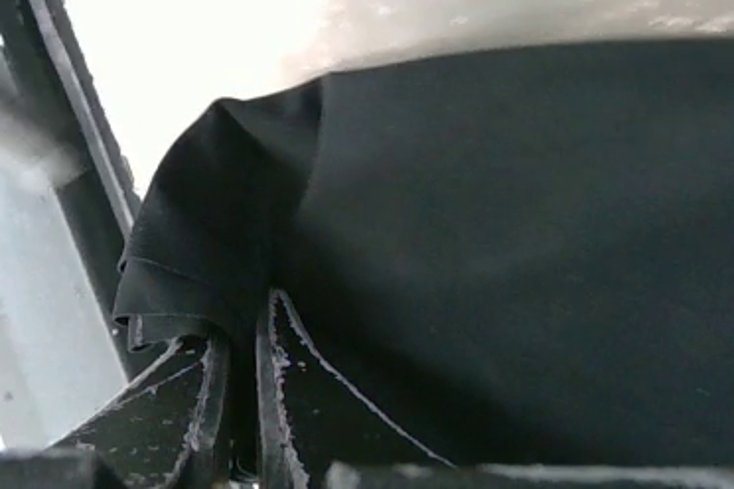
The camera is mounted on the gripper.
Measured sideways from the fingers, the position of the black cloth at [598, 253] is 4.7 cm right.
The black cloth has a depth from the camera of 10.2 cm.
